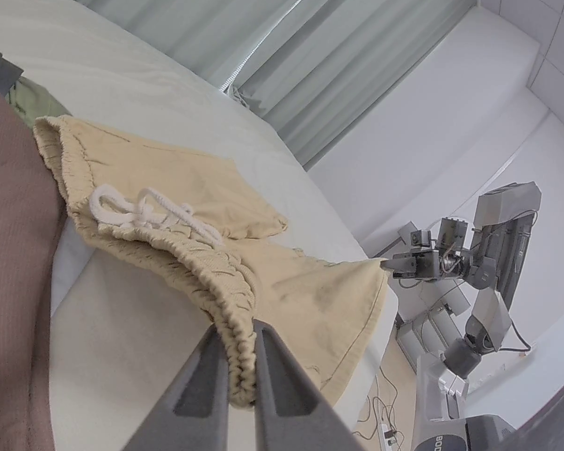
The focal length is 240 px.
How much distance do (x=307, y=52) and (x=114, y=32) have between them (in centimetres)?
114.1

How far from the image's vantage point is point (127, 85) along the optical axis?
1.383 ft

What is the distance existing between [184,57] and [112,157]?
45.49 inches

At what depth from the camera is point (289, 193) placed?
853 mm

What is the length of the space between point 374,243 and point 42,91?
2627 millimetres

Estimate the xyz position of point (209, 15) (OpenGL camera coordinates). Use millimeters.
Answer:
(-312, 1013, -872)

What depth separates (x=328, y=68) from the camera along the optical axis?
154.3 cm

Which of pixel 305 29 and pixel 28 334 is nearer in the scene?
pixel 28 334

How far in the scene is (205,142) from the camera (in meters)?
0.56

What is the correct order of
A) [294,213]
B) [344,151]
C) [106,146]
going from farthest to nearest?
[344,151]
[294,213]
[106,146]

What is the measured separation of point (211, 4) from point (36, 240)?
1280 millimetres

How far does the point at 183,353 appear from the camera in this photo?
8.35 inches

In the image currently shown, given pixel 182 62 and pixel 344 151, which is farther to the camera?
pixel 344 151

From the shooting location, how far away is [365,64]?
1638mm

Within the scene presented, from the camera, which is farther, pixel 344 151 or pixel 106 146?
pixel 344 151

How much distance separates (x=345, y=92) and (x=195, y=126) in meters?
1.68

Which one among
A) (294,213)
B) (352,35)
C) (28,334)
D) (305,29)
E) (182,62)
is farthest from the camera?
(352,35)

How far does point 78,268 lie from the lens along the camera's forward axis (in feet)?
0.54

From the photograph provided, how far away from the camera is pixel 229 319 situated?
0.08 meters

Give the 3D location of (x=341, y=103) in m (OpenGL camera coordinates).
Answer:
(0.530, 1.004, -1.886)

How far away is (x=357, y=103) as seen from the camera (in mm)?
2003

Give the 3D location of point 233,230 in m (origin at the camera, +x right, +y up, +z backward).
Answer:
(-0.076, -0.009, -0.375)

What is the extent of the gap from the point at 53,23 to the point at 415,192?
2.66 metres
